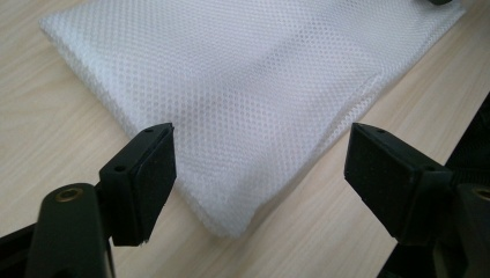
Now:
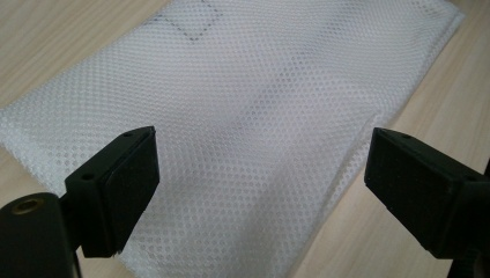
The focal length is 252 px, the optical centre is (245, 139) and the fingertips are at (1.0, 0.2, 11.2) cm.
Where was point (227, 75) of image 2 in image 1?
[252, 24]
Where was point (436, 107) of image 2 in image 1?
[428, 81]
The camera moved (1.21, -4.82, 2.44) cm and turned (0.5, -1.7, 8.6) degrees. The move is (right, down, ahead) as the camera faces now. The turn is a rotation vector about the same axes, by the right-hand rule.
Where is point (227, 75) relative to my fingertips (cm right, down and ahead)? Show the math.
In image 1: (252, 24)
Lens distortion: small
With the camera's turn undone = (252, 24) rotated by (-0.5, 1.7, -8.6) degrees = (242, 26)
Disparity in y = 26 − 75 = -49 px
Pixels from centre = 26 − 139 = -113 px
Depth = (focal length × move down − pixels from centre × move ahead) / disparity = (252 × (-4.82) − (-113) × 2.44) / (-49) = (-1214.64 − (-275.72)) / (-49) = -938.92 / (-49) = 19.2 cm
Right of the camera = (x − centre x) × depth / focal length = (227 − 245) × 19.2 / 252 = -1.4 cm
Down from the camera = (y − centre y) × depth / focal length = (75 − 139) × 19.2 / 252 = -4.9 cm
Offset = (right, down, depth) − fingertips = (-1.4, -4.9, 19.2) − (1.0, 0.2, 11.2) = (-2.4, -5.1, 8.0) cm
Between the fingers? no
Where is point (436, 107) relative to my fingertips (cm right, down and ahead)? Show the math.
In image 1: (428, 81)
Lens distortion: small
With the camera's turn undone = (428, 81) rotated by (-0.5, 1.7, -8.6) degrees = (428, 54)
Disparity in y = 54 − 107 = -53 px
Pixels from centre = 54 − 139 = -85 px
Depth = (focal length × move down − pixels from centre × move ahead) / disparity = (252 × (-4.82) − (-85) × 2.44) / (-53) = (-1214.64 − (-207.4)) / (-53) = -1007.24 / (-53) = 19.0 cm
Right of the camera ≈ 14.6 cm
Down from the camera ≈ -2.4 cm
Offset = (right, down, depth) − fingertips = (14.6, -2.4, 19.0) − (1.0, 0.2, 11.2) = (13.6, -2.6, 7.8) cm
Between the fingers? no
